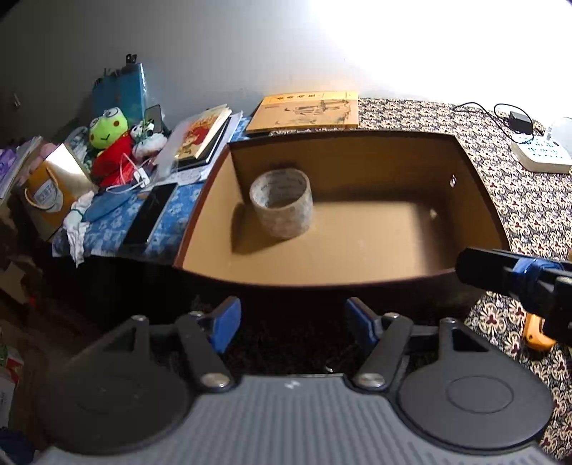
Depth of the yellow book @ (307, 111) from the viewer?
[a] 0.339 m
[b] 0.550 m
[b] 0.550 m
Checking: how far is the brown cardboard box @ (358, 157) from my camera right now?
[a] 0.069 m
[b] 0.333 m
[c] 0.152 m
[b] 0.333 m
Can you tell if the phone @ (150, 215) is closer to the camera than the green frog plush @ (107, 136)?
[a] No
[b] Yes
[b] Yes
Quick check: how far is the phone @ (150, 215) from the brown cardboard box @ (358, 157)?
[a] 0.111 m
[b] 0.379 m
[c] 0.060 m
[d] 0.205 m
[b] 0.379 m
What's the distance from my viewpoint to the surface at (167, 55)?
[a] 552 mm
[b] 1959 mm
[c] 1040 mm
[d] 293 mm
[a] 552 mm
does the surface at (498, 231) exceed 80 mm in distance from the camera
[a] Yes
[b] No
[a] Yes
